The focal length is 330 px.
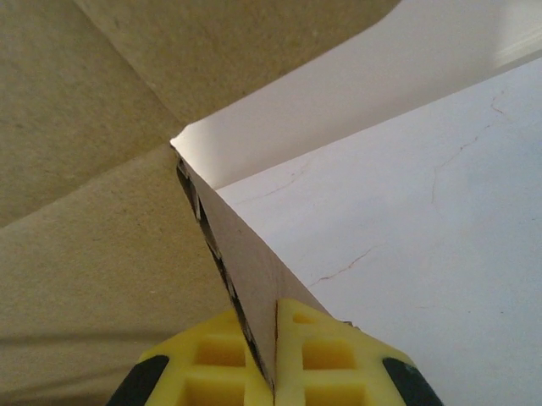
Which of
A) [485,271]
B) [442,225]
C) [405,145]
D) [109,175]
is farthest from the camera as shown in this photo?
[405,145]

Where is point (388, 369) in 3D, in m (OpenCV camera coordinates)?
(0.022, 0.030, 0.060)

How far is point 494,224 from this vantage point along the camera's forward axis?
0.785 ft

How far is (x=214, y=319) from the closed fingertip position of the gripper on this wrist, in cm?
2.0

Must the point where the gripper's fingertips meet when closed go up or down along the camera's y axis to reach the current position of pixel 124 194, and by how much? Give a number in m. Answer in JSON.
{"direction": "up", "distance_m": 0.035}

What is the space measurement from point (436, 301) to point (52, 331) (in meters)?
0.212

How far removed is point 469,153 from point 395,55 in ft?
0.561

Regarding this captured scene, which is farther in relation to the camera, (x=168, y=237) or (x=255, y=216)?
(x=255, y=216)

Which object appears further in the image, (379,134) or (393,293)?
(379,134)

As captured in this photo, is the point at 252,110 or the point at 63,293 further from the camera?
the point at 252,110

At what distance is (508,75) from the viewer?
378mm

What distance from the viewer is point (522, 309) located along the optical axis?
0.620 feet

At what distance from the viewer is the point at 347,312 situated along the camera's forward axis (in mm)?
241

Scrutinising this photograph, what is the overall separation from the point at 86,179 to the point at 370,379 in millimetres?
68

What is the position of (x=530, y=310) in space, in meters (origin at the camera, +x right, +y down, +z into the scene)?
(0.148, 0.061, 0.187)

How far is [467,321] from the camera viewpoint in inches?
7.77

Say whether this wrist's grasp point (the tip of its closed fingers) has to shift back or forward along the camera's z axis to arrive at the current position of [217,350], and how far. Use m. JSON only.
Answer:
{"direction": "back", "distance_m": 0.022}

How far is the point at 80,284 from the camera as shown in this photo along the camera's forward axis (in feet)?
0.332

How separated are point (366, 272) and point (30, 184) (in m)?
0.235

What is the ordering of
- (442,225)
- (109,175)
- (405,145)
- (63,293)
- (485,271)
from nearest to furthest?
(109,175) → (63,293) → (485,271) → (442,225) → (405,145)

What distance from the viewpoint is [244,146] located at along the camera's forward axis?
0.478m

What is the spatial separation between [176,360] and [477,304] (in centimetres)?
20.5

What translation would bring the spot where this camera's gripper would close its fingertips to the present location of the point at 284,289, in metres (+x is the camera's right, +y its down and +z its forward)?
(0.003, -0.007, 0.010)

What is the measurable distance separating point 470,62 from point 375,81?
4.59 inches

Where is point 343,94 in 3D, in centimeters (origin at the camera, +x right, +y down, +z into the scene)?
(9.7, -14.2, 43.4)

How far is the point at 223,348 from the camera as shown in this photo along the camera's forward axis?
72 mm

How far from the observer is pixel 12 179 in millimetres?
70
